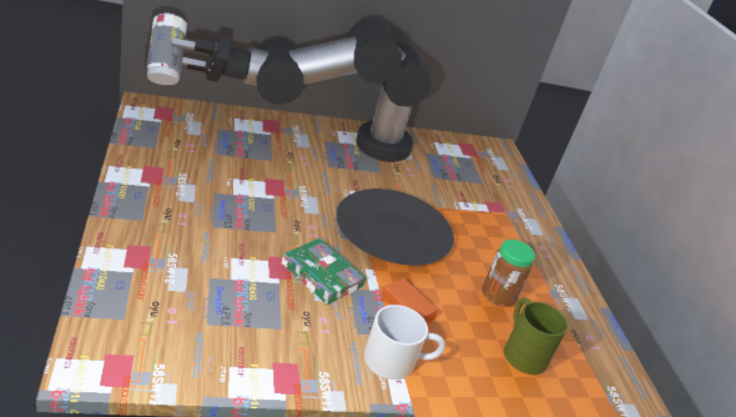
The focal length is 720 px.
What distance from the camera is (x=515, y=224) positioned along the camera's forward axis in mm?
1551

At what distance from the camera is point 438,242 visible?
1.412 meters

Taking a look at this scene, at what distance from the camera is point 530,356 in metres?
1.178

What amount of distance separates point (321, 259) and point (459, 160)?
57.4cm

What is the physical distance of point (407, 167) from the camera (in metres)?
1.636

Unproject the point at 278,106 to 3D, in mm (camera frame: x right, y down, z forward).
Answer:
(-215, -245, 1708)

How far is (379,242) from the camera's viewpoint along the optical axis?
138.3 centimetres

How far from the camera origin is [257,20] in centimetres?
156.9

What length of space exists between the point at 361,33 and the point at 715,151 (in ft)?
2.408

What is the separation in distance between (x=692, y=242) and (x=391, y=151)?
2.107ft

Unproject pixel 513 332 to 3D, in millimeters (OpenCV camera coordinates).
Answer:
(239, 204, 1201)

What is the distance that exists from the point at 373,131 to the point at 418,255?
0.384m

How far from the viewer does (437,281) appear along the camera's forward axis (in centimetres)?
133.7

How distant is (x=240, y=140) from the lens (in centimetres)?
157.0

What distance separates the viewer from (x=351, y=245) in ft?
4.477

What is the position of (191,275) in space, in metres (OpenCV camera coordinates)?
(-0.298, 0.112, 1.202)

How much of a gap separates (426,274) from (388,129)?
1.336 feet

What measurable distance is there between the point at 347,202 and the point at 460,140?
1.580 feet
